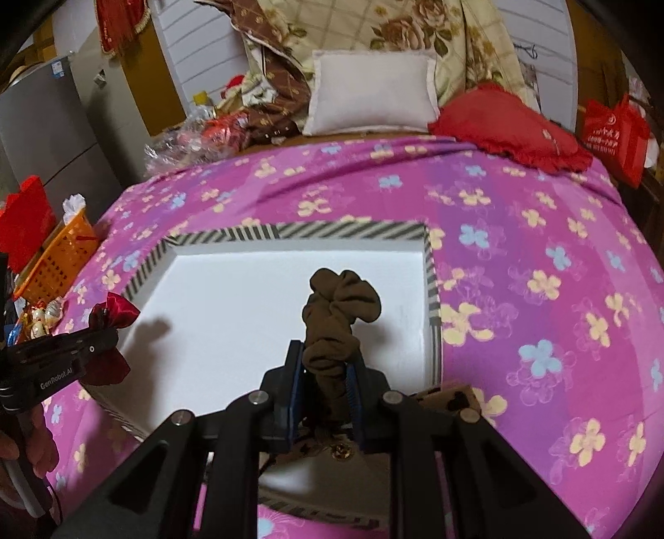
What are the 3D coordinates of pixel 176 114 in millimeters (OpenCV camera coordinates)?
(-716, -839, 900)

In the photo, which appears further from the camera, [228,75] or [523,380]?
[228,75]

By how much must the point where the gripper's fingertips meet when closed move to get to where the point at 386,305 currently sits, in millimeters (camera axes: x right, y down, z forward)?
(51, -19, 67)

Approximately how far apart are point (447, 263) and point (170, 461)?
0.24 m

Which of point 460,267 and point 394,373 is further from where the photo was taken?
point 460,267

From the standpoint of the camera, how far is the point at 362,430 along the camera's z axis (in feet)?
0.22

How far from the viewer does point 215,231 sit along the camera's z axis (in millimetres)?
266

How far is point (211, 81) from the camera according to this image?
0.77 m

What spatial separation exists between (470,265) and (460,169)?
0.719 feet

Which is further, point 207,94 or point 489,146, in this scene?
point 207,94

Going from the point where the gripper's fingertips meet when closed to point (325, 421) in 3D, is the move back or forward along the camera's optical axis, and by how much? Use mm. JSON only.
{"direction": "back", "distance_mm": 23}

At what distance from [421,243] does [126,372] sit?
0.969ft

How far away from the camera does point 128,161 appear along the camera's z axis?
118.9cm

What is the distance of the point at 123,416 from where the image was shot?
0.535ft

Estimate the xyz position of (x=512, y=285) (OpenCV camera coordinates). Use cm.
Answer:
(17.2, 0.2, 18.0)

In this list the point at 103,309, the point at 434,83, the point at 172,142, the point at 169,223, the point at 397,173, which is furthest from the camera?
the point at 172,142

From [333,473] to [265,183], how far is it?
40.0cm

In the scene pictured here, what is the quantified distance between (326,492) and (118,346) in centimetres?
26.6

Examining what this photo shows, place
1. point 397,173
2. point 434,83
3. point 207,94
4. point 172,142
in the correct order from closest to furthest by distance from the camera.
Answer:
point 397,173 < point 434,83 < point 172,142 < point 207,94

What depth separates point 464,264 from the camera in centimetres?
20.8

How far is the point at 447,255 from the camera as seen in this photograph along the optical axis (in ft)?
0.72

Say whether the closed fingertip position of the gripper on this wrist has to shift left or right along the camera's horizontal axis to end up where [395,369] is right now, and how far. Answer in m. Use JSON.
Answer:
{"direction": "right", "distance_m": 0.050}

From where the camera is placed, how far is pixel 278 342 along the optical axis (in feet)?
0.64

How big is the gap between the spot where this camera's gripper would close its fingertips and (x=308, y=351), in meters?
0.03

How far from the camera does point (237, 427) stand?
63mm

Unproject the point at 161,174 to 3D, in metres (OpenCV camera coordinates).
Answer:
(-0.522, -0.358, 0.660)

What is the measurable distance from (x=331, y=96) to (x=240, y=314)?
0.71m
